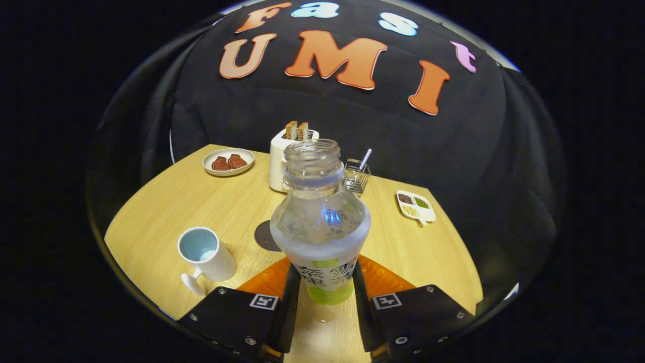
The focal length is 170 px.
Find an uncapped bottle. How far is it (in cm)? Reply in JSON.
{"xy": [320, 222], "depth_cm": 8.0}
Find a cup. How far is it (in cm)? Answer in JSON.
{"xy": [204, 253], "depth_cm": 21.9}
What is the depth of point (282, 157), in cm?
37.4
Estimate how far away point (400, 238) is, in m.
0.378
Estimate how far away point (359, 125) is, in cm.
56.1
